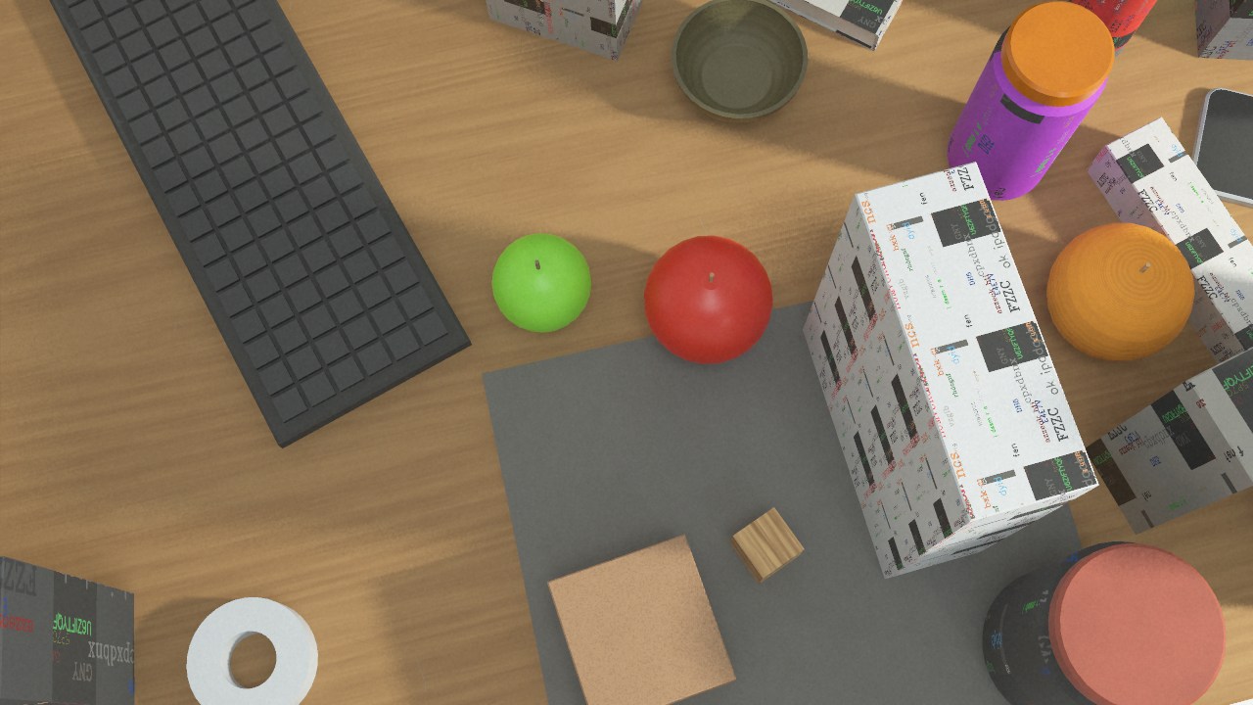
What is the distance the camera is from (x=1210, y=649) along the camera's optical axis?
642 millimetres

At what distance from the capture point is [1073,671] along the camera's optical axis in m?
0.641

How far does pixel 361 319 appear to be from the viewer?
2.703 ft

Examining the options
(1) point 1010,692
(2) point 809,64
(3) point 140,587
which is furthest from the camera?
(2) point 809,64

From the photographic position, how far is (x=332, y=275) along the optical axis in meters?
0.832

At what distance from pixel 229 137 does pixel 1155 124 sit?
57.6cm

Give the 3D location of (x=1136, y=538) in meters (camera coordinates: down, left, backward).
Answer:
(0.109, -0.301, -0.798)

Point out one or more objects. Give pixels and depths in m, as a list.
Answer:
- keyboard (266, 202): 0.847 m

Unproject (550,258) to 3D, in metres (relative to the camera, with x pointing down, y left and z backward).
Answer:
(-0.055, 0.044, -0.794)

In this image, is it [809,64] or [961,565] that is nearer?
[961,565]

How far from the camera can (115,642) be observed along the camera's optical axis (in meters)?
0.759

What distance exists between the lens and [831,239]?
0.852 metres

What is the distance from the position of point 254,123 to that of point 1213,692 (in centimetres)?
67.1

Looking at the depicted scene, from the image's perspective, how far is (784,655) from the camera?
780 millimetres

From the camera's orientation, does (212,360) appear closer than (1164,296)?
No

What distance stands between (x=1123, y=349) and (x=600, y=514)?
317mm

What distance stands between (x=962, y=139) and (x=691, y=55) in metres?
0.182

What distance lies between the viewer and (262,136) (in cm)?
85.8
